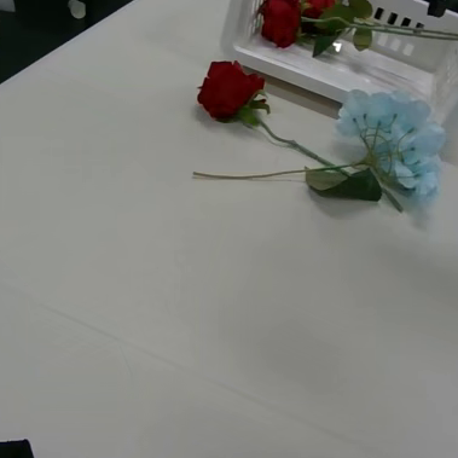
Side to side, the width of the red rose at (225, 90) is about 2.7 in.
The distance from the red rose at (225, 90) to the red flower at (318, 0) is 11.7 in.
